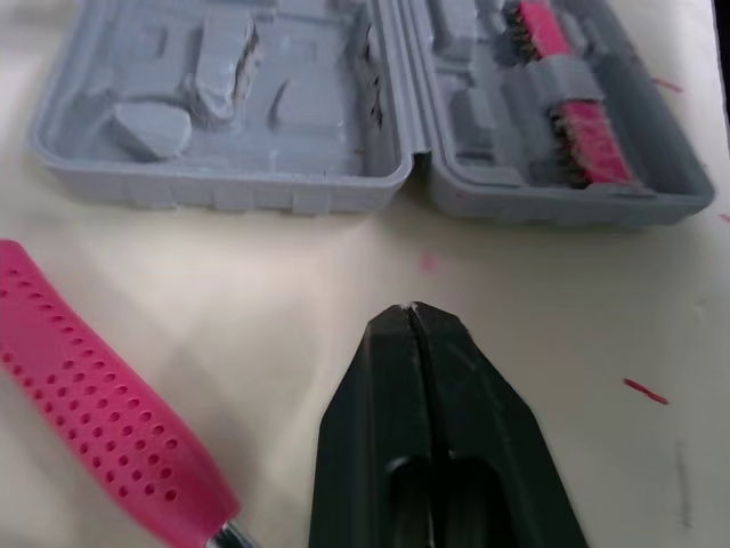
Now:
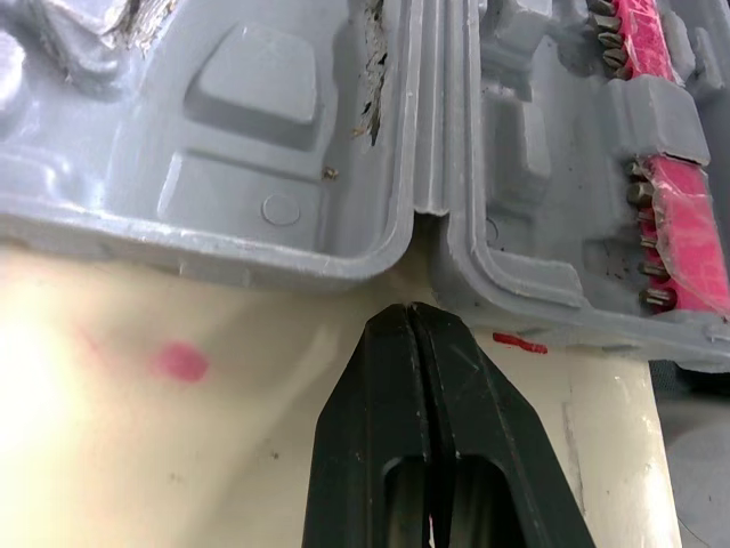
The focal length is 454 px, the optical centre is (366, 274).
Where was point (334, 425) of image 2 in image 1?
on the gripper
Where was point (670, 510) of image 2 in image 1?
out of view
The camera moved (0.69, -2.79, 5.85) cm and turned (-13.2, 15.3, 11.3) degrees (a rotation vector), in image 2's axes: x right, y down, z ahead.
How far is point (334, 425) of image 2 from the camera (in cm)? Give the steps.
Same point in image 1: it moves with the camera, so can't triangulate
Estimated depth ~ 6.4 cm
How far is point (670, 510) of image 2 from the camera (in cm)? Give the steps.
Same point in image 1: out of view, so can't triangulate
Estimated depth ~ 10.8 cm
